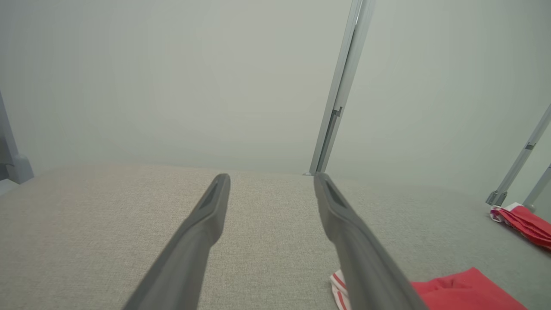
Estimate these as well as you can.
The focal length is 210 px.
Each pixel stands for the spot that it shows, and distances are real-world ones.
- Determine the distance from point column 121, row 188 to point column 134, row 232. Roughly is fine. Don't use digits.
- Twelve centimetres
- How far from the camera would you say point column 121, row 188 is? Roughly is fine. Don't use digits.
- Thirty-four centimetres
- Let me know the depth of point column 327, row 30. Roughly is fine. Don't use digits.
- Sixty-two centimetres
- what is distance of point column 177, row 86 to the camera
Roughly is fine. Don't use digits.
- Sixty-two centimetres
